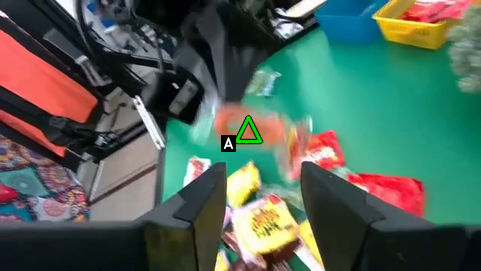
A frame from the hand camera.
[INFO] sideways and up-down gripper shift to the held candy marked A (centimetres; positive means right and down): (-0.6, -0.6)
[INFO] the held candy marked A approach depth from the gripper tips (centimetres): 5.1
